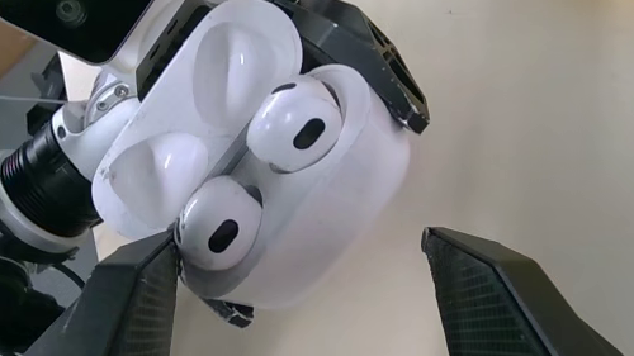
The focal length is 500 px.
Q: Would you say the earbud at (296, 126) is wider than 0.03 m?
A) Yes
B) No
A: B
